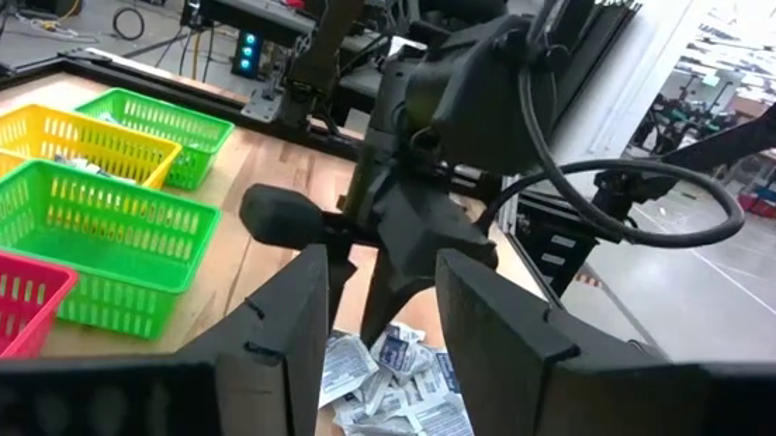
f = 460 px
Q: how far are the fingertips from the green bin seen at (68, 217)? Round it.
That's about 36 centimeters.

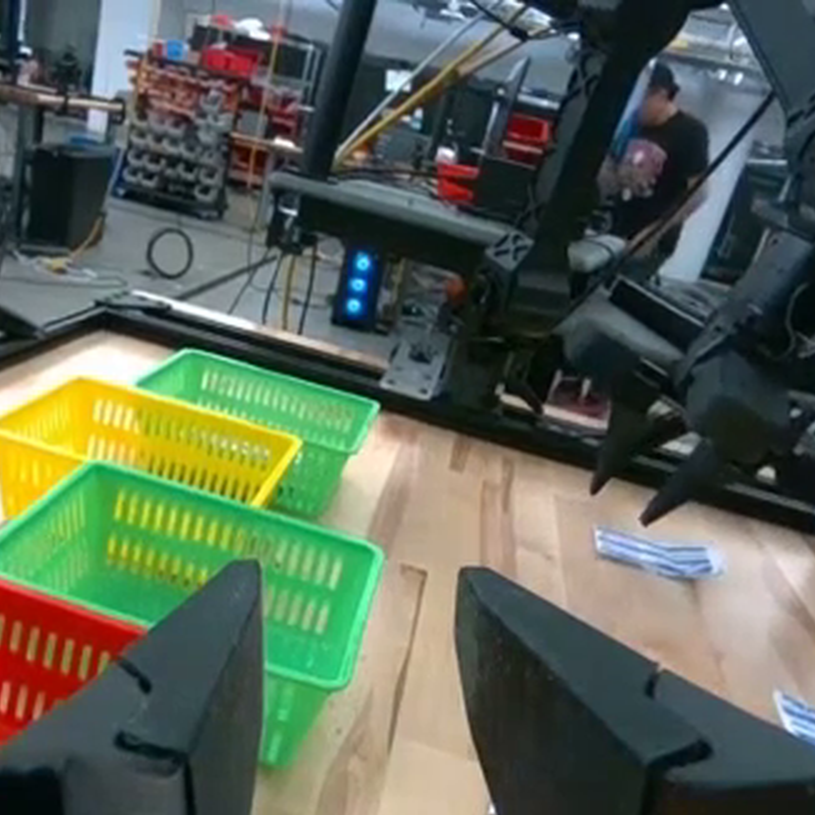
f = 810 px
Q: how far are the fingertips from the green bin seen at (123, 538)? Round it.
That's about 33 centimeters.

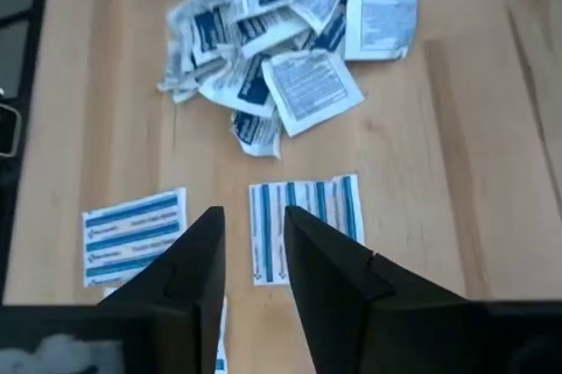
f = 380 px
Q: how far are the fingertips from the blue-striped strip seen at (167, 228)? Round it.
That's about 16 centimeters.

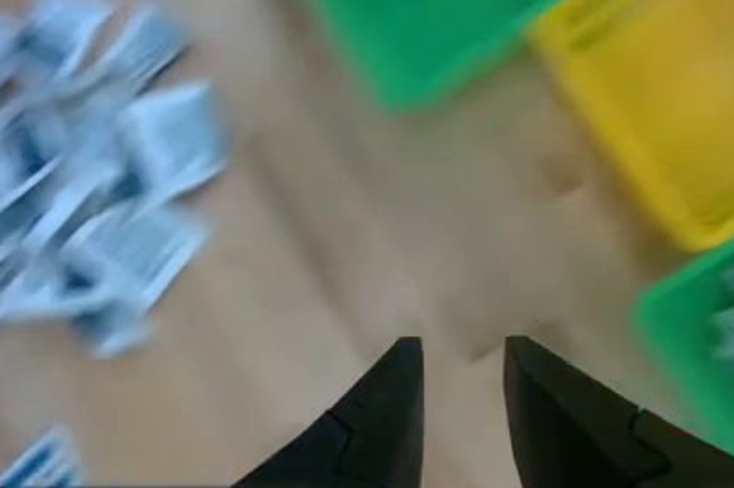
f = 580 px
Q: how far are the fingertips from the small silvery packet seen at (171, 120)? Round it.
That's about 24 centimeters.

